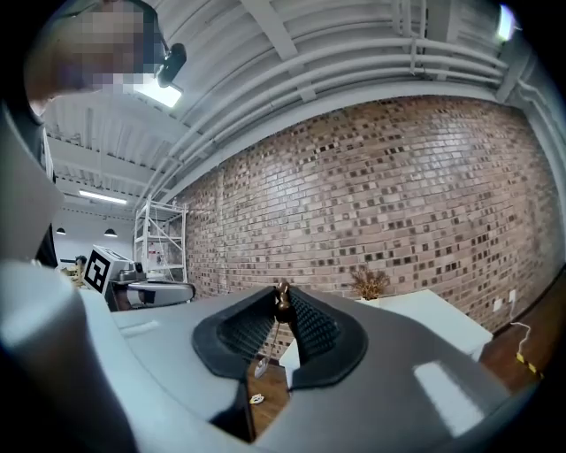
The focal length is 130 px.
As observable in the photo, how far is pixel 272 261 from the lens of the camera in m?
1.099

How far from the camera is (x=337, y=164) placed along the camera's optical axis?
37.32 inches

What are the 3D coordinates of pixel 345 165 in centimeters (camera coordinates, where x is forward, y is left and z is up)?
(91.9, -47.3, 44.2)

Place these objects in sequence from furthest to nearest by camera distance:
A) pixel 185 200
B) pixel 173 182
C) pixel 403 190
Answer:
pixel 173 182 > pixel 185 200 > pixel 403 190

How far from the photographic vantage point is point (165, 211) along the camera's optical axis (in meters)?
1.723

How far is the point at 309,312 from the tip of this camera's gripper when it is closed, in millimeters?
45

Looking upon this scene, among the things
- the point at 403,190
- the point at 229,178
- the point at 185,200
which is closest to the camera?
the point at 403,190

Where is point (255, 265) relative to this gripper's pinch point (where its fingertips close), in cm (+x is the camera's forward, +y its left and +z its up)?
(106.5, 25.1, -33.2)

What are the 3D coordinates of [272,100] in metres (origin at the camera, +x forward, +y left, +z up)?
(1.023, 0.103, 1.202)

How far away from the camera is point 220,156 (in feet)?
5.416

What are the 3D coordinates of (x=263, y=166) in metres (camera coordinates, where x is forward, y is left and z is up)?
(1.269, 0.195, 0.571)

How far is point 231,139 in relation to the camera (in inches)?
63.10

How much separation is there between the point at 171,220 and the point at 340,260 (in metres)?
2.942

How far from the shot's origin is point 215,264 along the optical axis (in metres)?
1.425

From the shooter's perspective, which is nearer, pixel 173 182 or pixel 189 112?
pixel 189 112

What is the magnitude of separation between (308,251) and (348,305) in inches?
37.01

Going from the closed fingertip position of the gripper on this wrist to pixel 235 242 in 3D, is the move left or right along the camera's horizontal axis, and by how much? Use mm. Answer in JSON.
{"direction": "left", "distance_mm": 481}

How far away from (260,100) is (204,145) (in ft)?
3.089

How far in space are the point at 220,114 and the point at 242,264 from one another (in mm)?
1900

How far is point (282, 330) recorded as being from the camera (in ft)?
3.190

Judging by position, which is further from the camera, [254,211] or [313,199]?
[254,211]

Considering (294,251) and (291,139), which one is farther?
(291,139)

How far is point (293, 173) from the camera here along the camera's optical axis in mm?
1112

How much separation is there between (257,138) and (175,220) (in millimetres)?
2099

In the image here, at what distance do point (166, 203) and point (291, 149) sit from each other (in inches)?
122.89

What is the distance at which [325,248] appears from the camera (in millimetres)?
925

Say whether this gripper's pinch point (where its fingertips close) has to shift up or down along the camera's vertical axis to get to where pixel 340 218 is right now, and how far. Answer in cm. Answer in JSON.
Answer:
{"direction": "up", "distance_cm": 9.3}
